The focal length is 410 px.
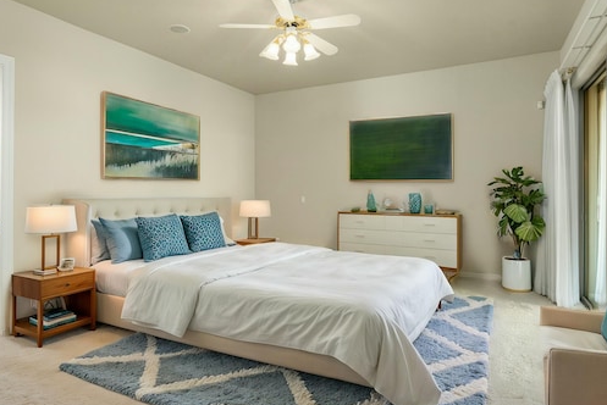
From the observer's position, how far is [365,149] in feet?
18.9

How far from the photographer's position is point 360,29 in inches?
155

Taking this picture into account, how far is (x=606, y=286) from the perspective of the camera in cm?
351

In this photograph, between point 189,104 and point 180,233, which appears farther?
point 189,104

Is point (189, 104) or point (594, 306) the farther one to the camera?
point (189, 104)

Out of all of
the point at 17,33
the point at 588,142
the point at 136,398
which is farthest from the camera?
the point at 588,142

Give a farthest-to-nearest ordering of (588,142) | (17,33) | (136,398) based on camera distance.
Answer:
(588,142)
(17,33)
(136,398)

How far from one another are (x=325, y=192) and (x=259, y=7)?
317 cm

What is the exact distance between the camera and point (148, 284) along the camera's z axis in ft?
10.2

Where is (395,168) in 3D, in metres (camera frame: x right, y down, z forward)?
(1.26, -0.47, 5.57)

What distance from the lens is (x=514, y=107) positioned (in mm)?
4914

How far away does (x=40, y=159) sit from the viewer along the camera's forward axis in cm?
355

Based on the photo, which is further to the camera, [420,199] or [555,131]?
[420,199]

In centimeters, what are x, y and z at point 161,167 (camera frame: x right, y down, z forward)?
(-171, -42, 485)

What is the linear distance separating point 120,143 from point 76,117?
542 millimetres

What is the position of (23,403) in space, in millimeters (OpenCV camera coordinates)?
(-1546, 1107, 2265)

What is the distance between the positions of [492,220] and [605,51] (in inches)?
95.4

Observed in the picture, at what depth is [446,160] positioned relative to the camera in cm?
528

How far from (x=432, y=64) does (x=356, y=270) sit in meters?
3.12

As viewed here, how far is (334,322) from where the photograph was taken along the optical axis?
2.38 meters

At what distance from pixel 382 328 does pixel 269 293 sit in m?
0.77

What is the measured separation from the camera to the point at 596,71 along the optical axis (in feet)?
11.7

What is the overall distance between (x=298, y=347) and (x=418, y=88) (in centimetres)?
412
